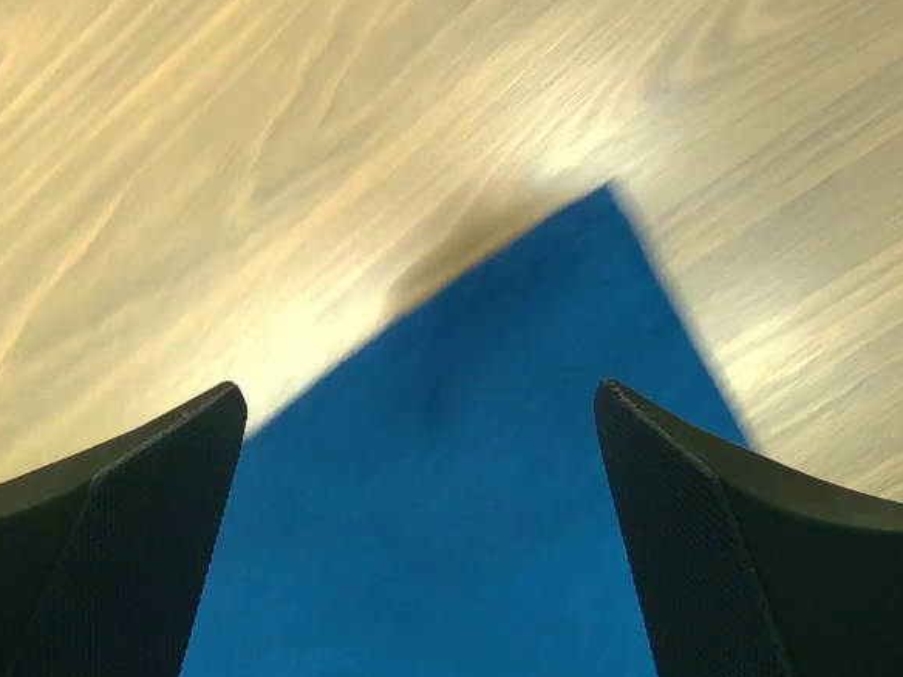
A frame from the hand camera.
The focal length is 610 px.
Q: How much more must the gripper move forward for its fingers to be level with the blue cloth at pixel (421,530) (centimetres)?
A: 0.9 cm.
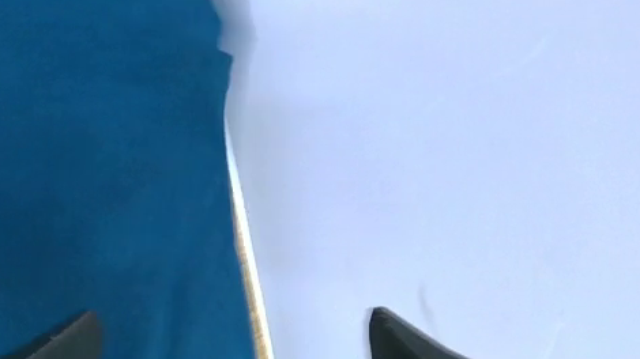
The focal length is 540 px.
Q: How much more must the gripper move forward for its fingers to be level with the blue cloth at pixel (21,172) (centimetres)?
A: 7.1 cm.
